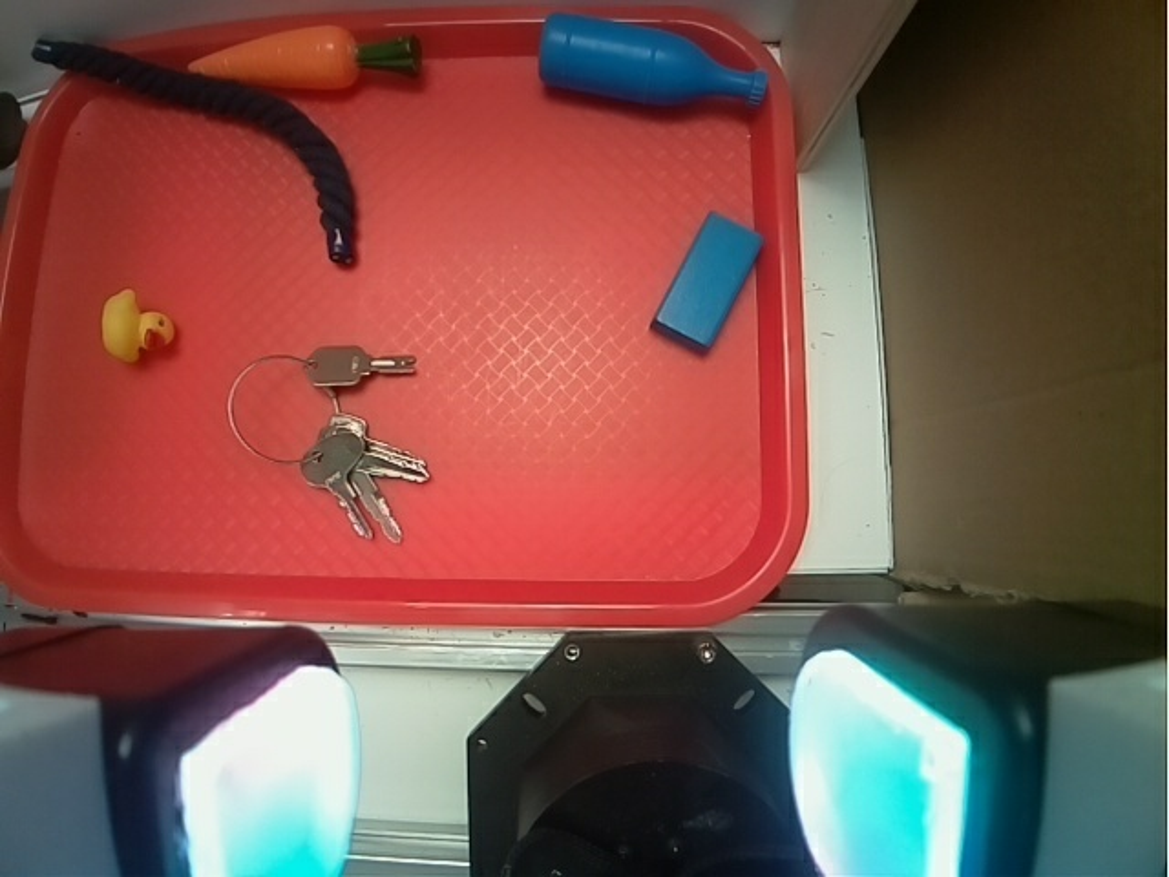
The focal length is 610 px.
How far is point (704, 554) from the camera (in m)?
0.283
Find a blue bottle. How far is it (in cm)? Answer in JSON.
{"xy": [640, 61], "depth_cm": 28.3}
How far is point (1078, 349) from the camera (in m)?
0.168
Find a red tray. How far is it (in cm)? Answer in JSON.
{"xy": [550, 567], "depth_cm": 28.3}
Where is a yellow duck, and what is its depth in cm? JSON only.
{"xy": [136, 326], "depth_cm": 28.6}
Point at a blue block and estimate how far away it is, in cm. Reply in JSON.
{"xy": [707, 282], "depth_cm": 28.3}
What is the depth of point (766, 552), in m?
0.271
